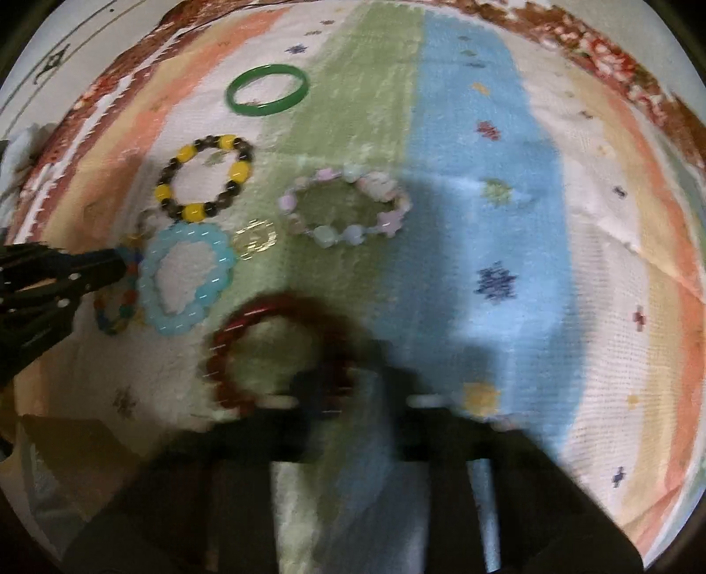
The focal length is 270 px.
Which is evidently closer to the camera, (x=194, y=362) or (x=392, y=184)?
(x=194, y=362)

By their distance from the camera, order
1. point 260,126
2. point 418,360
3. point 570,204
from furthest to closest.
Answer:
point 260,126 → point 570,204 → point 418,360

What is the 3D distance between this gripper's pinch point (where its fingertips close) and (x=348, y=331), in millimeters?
18

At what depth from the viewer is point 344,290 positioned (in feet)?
0.419

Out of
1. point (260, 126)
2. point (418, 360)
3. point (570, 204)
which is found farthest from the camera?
point (260, 126)

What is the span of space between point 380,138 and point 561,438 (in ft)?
0.682

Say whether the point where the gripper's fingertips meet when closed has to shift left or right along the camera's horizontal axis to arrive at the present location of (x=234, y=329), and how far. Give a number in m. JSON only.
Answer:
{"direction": "left", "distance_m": 0.059}

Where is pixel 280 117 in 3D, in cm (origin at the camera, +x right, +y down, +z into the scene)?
(-5.4, -12.4, 16.8)

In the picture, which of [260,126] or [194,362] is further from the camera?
[260,126]

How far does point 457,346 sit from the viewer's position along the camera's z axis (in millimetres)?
117

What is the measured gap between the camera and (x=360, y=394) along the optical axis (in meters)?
0.113

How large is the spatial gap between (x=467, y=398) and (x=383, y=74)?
9.81 inches

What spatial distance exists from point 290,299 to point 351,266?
33 mm

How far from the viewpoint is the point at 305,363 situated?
0.118 meters

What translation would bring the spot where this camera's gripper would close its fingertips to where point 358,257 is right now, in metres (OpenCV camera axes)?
(0.002, -0.050, 0.003)

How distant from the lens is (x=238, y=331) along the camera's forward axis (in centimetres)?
12.3

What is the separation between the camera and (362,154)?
0.502ft

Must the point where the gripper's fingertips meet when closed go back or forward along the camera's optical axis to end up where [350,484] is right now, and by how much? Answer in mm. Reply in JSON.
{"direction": "back", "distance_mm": 31}

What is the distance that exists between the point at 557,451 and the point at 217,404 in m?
0.176

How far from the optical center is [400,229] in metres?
0.136

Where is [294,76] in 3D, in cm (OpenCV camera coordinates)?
(-5.3, -19.0, 18.7)

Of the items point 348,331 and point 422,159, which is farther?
point 422,159

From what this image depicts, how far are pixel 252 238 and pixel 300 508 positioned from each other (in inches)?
5.57

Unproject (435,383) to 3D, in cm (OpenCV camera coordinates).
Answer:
(3.7, 4.4, 11.2)

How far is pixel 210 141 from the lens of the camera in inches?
6.40

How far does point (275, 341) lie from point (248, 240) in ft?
0.184

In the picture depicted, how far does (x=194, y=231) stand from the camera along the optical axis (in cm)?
14.0
